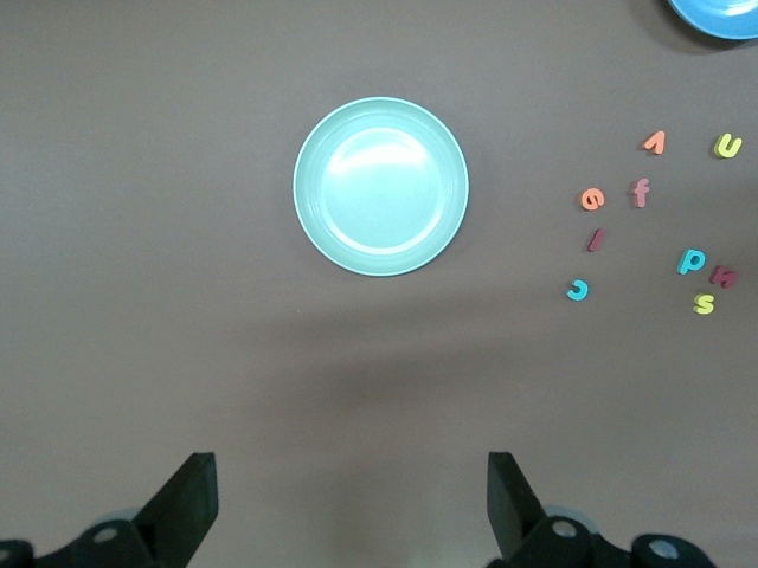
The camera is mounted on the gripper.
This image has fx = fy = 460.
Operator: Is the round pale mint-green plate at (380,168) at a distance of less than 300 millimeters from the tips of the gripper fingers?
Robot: no
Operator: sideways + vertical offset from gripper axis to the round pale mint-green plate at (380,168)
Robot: right by 7 millimeters, up by 169 millimeters
